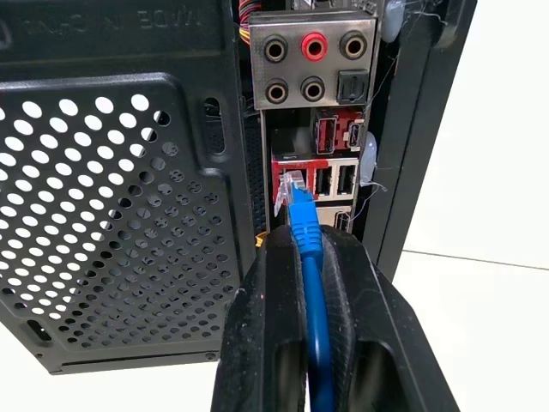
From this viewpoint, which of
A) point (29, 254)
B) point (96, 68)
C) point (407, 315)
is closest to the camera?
point (407, 315)

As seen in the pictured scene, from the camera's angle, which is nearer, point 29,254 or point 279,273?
point 279,273

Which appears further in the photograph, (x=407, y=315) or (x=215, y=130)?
(x=215, y=130)

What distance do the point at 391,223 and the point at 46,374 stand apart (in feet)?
0.701

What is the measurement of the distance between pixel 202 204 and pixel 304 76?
58mm

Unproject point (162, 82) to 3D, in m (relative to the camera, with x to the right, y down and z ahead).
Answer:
(-0.032, -0.037, 0.100)

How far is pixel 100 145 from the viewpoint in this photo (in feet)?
0.364

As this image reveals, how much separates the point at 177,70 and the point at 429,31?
7.5cm

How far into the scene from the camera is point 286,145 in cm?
12.9

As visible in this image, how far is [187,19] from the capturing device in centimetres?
9.1

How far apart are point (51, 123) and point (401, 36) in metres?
0.111

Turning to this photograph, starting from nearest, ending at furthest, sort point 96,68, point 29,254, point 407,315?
point 407,315 < point 96,68 < point 29,254

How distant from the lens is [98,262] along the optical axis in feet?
0.475

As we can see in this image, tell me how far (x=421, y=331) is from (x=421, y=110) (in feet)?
0.264

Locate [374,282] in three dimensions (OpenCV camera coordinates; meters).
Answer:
(0.020, 0.015, 0.066)

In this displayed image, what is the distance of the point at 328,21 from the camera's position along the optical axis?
10.0cm

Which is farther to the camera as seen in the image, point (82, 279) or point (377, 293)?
point (82, 279)

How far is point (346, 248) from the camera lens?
74 millimetres

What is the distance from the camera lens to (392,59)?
105mm

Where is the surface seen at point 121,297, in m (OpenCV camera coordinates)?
(-0.069, 0.042, 0.155)

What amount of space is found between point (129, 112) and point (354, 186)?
0.278 feet

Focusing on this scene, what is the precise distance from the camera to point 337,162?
0.416ft

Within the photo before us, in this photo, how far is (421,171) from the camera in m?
0.129
